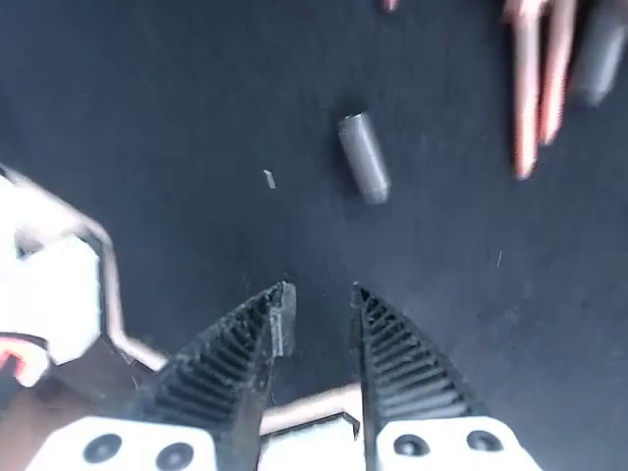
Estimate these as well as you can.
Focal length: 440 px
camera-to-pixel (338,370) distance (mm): 256
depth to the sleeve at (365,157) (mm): 216
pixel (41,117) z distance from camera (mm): 224
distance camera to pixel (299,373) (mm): 258
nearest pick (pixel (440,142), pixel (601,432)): pixel (440,142)
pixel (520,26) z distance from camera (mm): 192
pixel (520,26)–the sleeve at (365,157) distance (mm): 86
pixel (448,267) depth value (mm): 234
